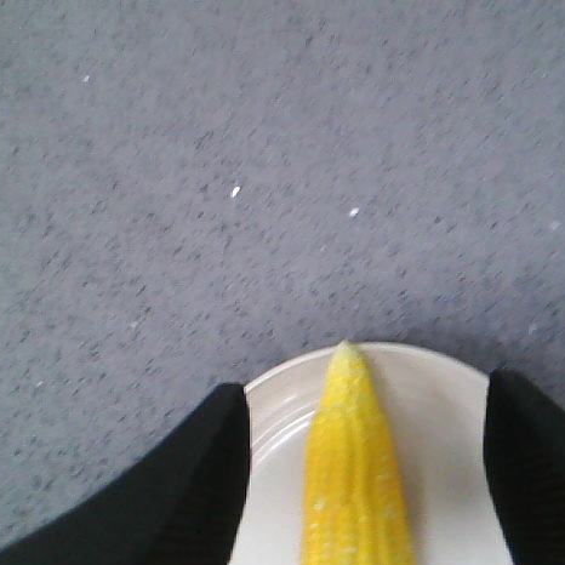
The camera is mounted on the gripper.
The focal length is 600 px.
how far to the cream plate at column 445, row 437 from the fingertips
Answer:
17.6 cm
